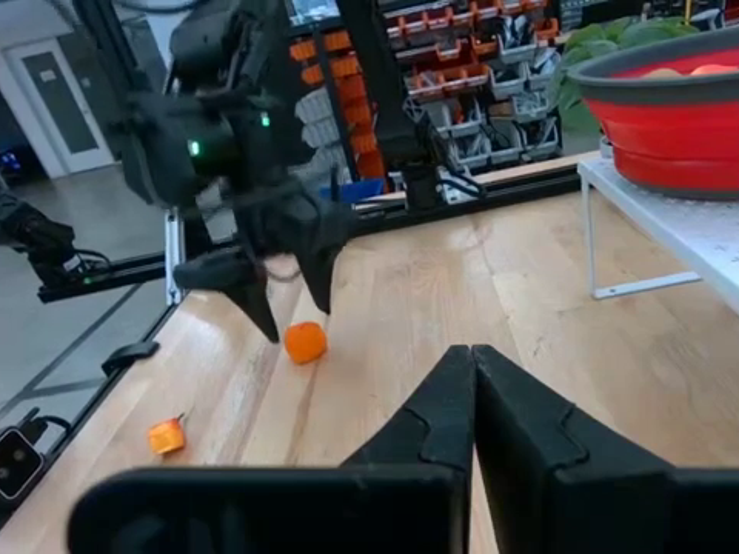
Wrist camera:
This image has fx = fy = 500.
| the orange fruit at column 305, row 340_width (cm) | 3.9 |
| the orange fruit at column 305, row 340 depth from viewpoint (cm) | 48.7 |
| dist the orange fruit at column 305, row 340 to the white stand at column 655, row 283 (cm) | 34.6 |
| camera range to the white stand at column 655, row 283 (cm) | 48.6 |
